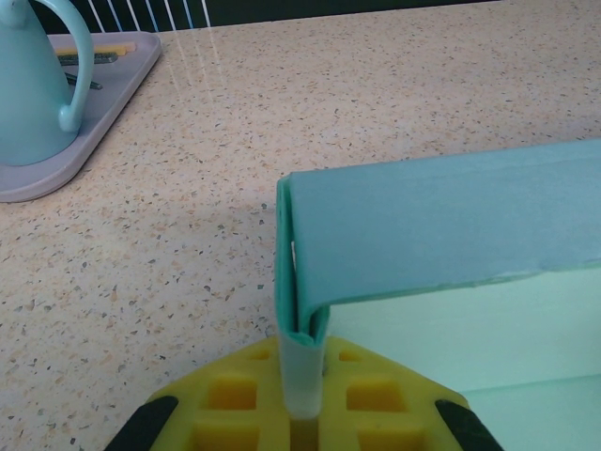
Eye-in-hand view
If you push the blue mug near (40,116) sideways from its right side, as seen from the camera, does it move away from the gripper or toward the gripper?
Away from the gripper
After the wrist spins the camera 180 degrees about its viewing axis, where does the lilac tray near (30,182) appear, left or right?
Right
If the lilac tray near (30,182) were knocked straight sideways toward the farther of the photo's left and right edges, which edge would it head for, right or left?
Right
